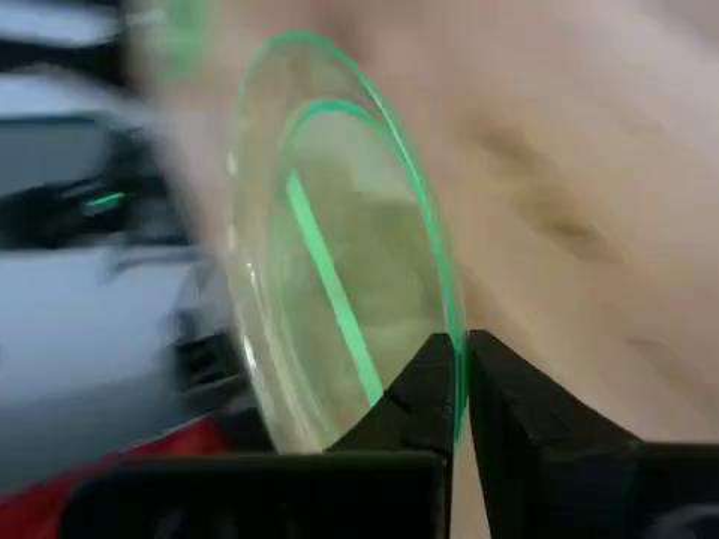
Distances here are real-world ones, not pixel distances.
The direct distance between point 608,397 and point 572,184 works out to 6 centimetres.
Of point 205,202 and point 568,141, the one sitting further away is point 205,202.
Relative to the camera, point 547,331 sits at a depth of 14 centimetres.
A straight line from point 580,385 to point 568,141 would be 7 centimetres long.
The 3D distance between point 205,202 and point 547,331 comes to 35 centimetres.
